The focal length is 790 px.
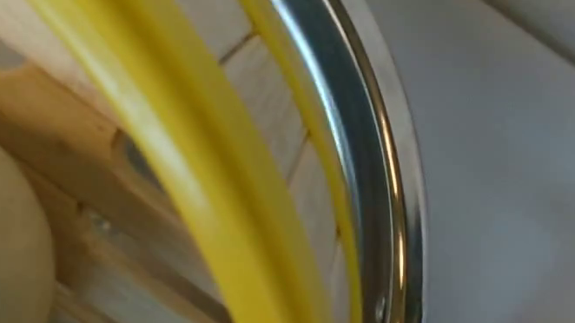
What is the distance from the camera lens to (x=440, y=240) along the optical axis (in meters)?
0.25

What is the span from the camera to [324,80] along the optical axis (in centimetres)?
14.0

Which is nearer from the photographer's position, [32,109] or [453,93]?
[32,109]

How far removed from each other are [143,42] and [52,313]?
6.8 cm

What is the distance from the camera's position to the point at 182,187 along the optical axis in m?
0.07

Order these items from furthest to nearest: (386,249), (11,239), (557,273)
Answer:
(557,273)
(386,249)
(11,239)

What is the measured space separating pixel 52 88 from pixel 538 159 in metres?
0.18

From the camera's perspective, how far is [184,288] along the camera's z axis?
0.393ft

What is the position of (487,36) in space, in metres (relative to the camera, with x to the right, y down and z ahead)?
(0.065, -0.041, 0.259)

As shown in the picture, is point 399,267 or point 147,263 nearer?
point 147,263

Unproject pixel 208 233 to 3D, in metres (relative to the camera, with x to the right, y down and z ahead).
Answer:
(-0.007, 0.006, 0.066)

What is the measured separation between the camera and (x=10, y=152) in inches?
4.37

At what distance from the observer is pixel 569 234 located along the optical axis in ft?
0.80

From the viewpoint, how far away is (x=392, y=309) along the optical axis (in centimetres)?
15.2

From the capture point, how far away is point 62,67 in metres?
0.11

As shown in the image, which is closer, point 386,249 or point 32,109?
point 32,109

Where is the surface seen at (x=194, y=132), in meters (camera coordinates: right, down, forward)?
(-0.007, -0.002, 0.063)

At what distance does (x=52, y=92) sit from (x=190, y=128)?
0.05 meters

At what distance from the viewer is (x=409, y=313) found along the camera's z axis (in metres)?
0.15

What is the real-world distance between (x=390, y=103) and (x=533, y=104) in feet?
0.42

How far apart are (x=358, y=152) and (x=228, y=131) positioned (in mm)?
80

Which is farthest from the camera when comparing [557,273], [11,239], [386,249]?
[557,273]
